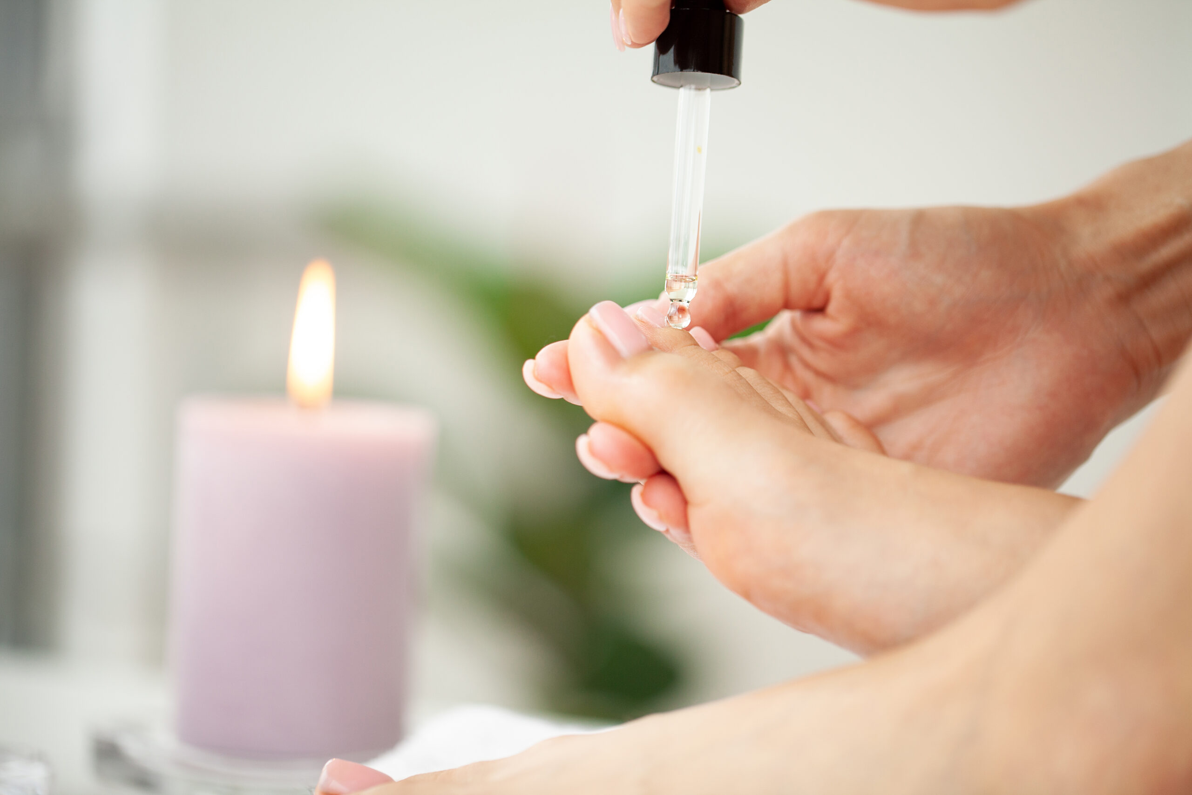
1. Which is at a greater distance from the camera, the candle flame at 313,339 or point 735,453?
The candle flame at 313,339, by depth.
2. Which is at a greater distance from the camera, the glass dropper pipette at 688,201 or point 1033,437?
Point 1033,437, by depth.
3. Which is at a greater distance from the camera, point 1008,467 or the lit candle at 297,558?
Point 1008,467, by depth.
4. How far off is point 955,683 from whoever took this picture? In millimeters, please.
265 mm, roughly.
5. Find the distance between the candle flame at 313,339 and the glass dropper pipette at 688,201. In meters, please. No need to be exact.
It comes to 0.12 m.
